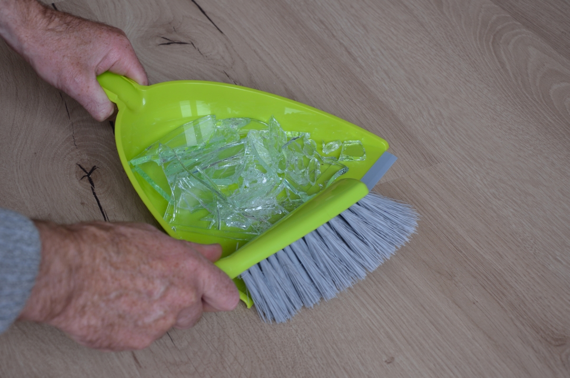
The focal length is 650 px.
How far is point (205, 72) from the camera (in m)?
0.724
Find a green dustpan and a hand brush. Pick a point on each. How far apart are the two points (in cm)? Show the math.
Green dustpan: pixel (225, 104), depth ≈ 63.7 cm
Hand brush: pixel (324, 247), depth ≈ 56.9 cm
Gap in the image plane ≈ 16.1 cm
Depth gap = 63.7 − 56.9 = 6.8 cm
Distance = √(gap in the image plane² + depth gap²) = √(16.1² + 6.8²) = 17.5 cm
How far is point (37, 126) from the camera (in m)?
0.644
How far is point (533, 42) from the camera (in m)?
0.783
